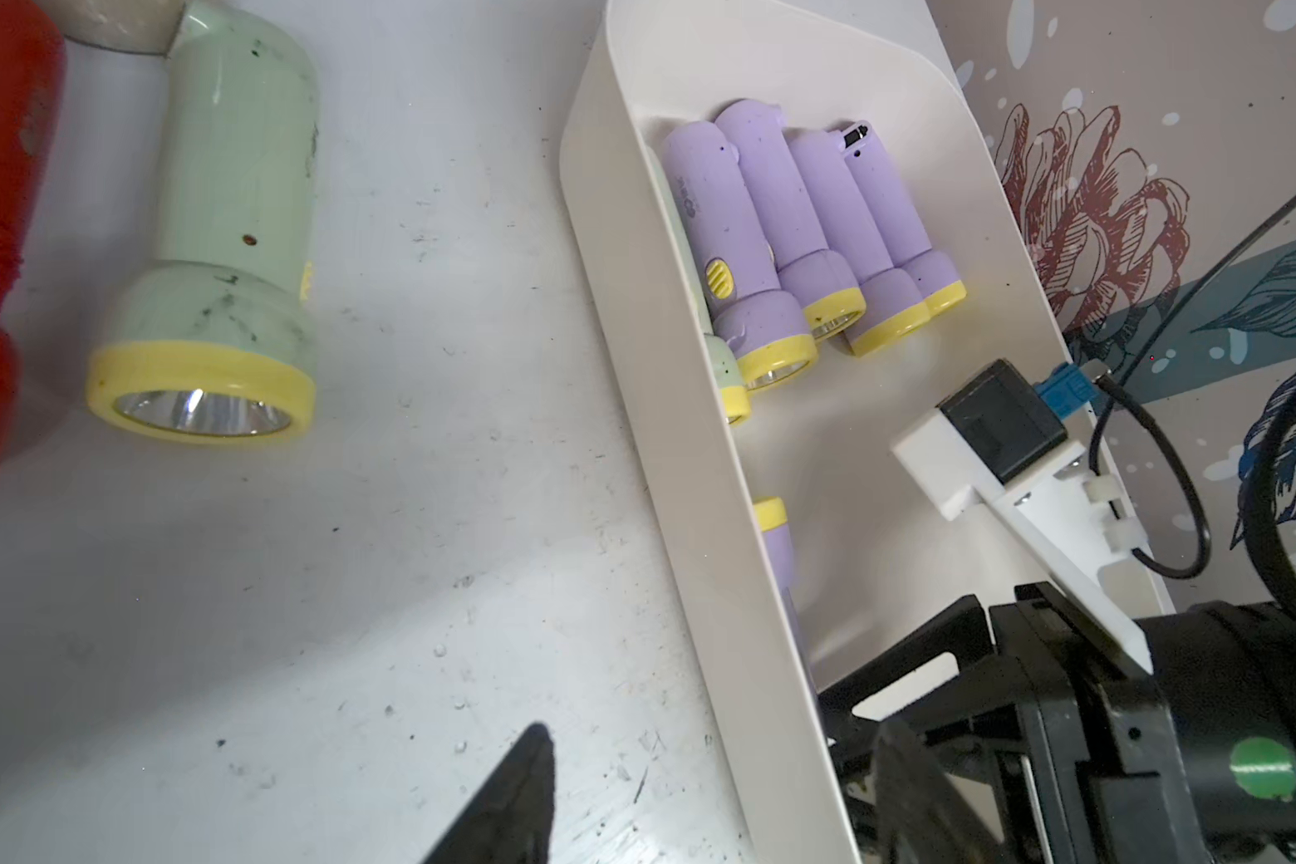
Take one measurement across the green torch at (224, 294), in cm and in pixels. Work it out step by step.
Real size ≈ 12.1 cm
Edge pixels: (188, 441), (289, 36)
Size in pixels = √((289 - 188)² + (441 - 36)²) = 417 px
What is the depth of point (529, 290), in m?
0.234
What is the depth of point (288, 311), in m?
0.153
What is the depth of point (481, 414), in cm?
21.1
